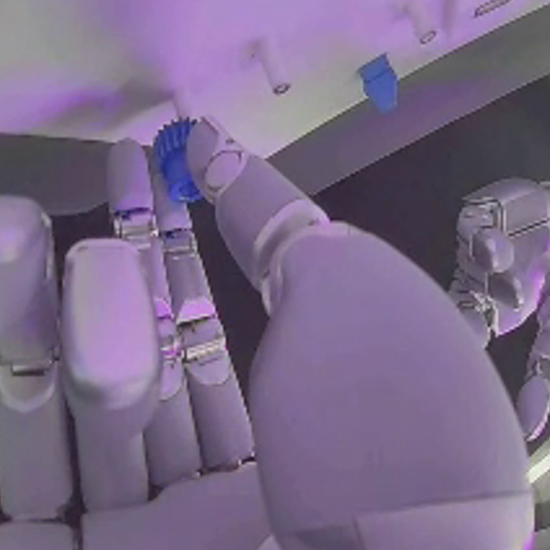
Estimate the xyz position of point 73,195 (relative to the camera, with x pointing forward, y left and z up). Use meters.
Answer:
(0.184, 0.119, 0.037)

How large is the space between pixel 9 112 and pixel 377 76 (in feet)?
0.602

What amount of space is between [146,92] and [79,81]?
32 millimetres

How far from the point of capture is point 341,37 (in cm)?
15.2

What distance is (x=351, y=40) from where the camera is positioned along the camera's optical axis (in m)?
0.158

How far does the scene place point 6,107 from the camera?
89mm

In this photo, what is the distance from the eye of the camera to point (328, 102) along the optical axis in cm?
23.2

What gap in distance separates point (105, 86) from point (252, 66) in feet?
0.218

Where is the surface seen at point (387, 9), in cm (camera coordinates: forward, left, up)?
(14.1, -5.4, 9.9)

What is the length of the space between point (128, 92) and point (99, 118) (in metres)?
0.017

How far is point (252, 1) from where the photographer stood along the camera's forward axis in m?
0.104

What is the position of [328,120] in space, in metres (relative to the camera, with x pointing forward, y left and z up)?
(0.273, -0.044, 0.101)

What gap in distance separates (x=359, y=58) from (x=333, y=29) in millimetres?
47

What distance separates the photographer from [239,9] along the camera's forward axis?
0.105 meters

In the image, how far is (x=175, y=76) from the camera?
0.126m

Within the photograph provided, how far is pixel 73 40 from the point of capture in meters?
0.082

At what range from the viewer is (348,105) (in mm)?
255

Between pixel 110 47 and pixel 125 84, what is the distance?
2.2 cm
